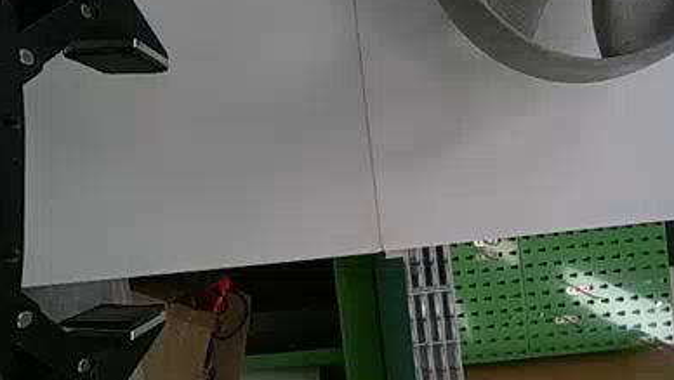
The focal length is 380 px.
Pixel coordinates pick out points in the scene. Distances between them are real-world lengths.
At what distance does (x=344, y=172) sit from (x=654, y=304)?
1443 millimetres

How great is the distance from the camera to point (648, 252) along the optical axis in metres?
1.283

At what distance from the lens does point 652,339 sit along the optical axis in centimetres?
127.3

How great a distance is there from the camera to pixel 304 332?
4.538ft

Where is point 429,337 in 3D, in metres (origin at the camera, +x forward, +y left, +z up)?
(1.144, -0.284, -0.452)

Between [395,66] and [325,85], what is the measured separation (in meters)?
0.081

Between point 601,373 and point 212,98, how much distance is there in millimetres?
1420

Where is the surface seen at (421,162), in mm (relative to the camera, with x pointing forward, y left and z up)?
(420, -94, 31)

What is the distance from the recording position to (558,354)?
1288 millimetres

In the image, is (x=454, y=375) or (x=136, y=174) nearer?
(x=136, y=174)

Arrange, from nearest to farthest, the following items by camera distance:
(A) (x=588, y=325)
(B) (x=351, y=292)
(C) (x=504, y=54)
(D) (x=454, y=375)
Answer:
(C) (x=504, y=54), (B) (x=351, y=292), (D) (x=454, y=375), (A) (x=588, y=325)

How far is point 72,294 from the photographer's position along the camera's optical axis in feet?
2.320

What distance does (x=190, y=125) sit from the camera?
428mm

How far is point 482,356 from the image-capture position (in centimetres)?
130.7

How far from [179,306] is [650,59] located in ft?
2.701

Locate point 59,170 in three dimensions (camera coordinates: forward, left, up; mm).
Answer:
(435, 324, 22)

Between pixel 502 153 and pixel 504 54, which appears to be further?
pixel 502 153

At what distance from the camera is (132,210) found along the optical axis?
0.431m

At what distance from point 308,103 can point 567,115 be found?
0.951 feet

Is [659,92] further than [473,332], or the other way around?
[473,332]

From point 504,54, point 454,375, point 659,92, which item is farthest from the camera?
point 454,375

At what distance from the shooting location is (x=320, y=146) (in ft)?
1.389

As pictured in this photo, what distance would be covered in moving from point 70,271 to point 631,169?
0.651m
